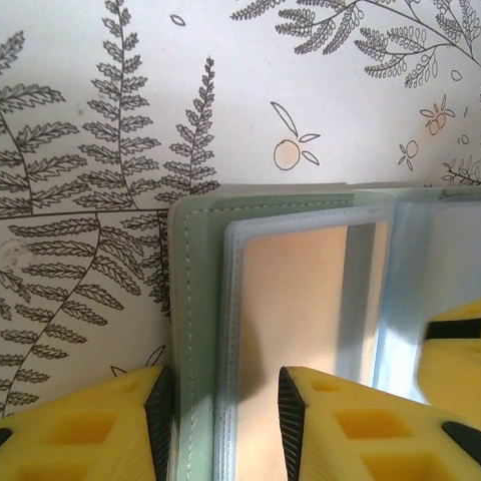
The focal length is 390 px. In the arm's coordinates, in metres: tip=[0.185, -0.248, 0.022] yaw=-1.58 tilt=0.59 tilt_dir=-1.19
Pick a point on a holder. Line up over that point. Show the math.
Holder: pixel (195, 250)
Where the gripper would land: (226, 384)
Error right in the picture ≈ -0.005 m
Error up in the picture ≈ 0.033 m
Picture right, in the arm's axes = (cos(yaw), sin(yaw)) = (cos(-1.58), sin(-1.58)) = (-0.009, -1.000)
Picture up, in the arm's axes = (-sin(yaw), cos(yaw)) = (1.000, -0.009)
Move = error right × picture right + error up × picture up = -0.005 × (-0.009, -1.000) + 0.033 × (1.000, -0.009) = (0.033, 0.005) m
Goal = tip + move = (0.185, -0.248) + (0.033, 0.005) = (0.218, -0.243) m
Length of the move = √(0.033² + 0.005²) = 0.033 m
Already lined up (within 0.02 m)? 0.033 ≥ 0.02, so no
